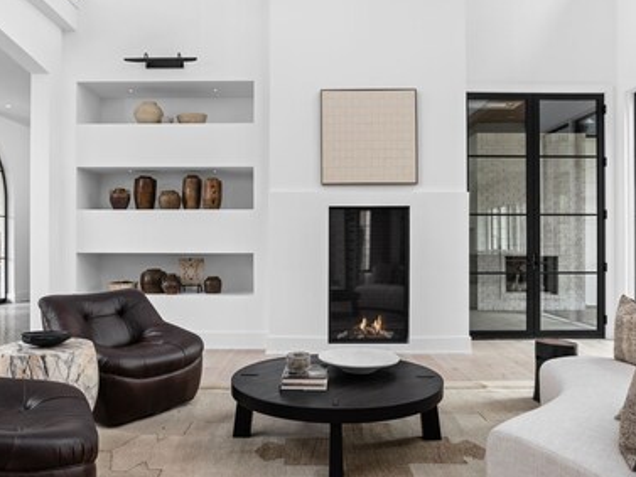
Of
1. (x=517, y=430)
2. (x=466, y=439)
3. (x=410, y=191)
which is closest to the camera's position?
(x=517, y=430)

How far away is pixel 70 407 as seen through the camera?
240 centimetres

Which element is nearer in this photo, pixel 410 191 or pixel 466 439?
pixel 466 439

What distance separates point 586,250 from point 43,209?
230 inches

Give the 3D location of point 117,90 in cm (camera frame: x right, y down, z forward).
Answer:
(-223, -164, 678)

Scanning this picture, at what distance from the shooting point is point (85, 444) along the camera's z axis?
198 cm

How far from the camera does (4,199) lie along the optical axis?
1080cm

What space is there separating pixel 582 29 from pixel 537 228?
2.21 metres

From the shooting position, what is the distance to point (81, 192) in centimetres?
647

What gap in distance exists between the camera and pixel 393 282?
19.4ft

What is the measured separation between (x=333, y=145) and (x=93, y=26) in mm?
2888

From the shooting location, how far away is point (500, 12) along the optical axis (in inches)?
263

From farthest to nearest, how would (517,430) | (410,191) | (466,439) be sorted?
(410,191), (466,439), (517,430)

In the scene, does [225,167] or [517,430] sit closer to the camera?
[517,430]

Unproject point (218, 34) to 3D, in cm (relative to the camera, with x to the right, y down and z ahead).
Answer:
(-104, -213, 645)

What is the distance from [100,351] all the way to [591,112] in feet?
19.1

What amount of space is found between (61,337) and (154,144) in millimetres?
3465

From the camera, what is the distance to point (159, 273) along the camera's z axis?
651 centimetres

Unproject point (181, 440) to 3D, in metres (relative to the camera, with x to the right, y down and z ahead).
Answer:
(-0.75, 1.11, 3.21)

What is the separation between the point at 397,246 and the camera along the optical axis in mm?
5952

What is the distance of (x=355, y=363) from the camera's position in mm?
3217

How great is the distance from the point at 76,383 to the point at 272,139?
3443 mm
